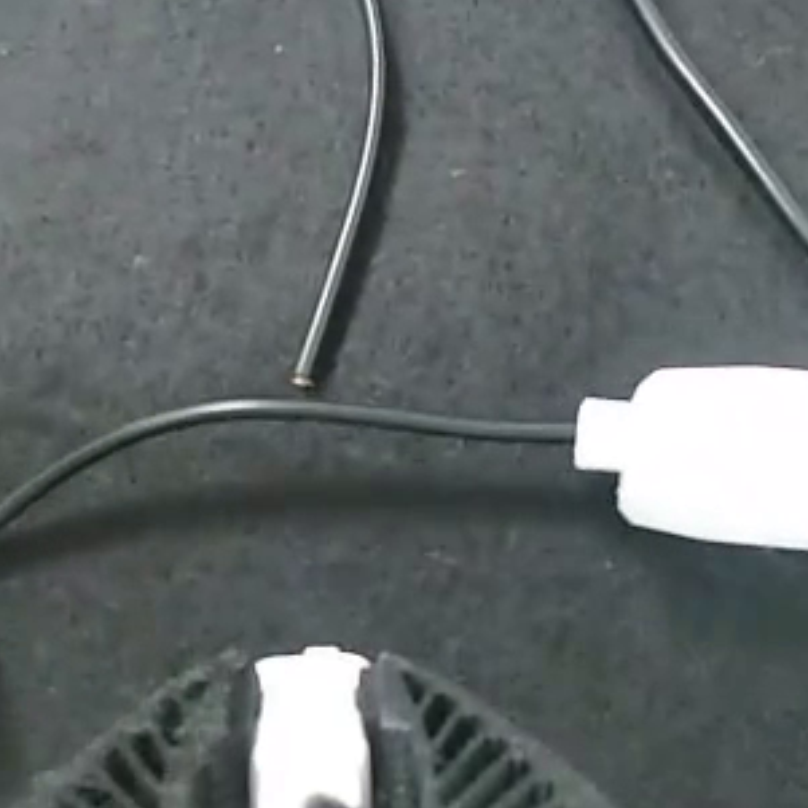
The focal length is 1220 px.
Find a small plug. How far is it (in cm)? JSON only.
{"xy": [299, 777], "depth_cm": 12.1}
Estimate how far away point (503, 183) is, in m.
0.200
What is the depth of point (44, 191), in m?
0.206
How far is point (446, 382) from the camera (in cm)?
19.4
